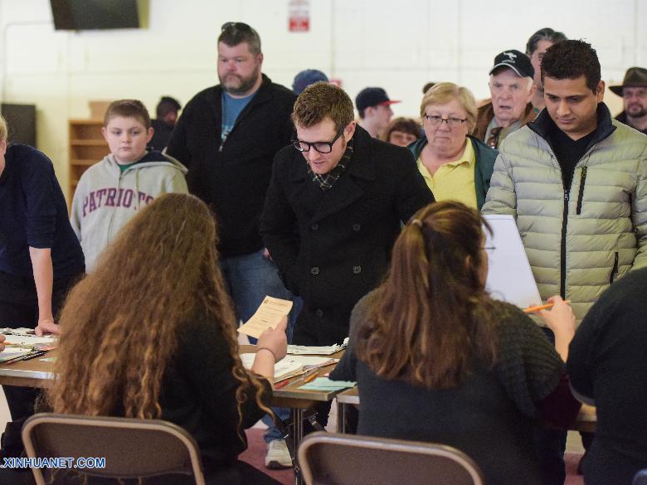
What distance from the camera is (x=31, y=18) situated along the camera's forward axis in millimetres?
11269

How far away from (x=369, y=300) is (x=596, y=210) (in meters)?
1.13

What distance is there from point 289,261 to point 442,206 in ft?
4.24

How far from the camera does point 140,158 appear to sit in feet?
12.4

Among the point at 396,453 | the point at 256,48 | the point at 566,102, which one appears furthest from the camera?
the point at 256,48

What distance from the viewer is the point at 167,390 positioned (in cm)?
190

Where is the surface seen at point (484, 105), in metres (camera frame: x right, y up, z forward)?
(0.78, 0.67, 4.25)

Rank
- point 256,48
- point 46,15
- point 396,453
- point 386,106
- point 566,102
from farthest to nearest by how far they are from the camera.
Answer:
point 46,15
point 386,106
point 256,48
point 566,102
point 396,453

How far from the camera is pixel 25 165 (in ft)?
10.3

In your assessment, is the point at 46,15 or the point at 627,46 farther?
the point at 46,15

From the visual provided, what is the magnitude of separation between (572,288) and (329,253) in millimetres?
789

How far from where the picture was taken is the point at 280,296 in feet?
12.1

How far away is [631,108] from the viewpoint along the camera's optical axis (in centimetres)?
469

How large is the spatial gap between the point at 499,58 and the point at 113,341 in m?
2.55

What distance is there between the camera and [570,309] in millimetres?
2193

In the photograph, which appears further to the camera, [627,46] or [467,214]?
[627,46]

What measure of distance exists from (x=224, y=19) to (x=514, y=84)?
299 inches

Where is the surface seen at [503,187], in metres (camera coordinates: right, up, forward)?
(0.59, 0.18, 2.87)

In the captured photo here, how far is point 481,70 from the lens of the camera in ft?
32.9

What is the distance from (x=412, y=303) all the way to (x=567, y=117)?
1220mm

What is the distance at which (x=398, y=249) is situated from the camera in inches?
69.9

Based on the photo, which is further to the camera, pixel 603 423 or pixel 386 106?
pixel 386 106

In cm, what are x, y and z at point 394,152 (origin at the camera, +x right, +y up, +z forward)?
(24, 31, 295)
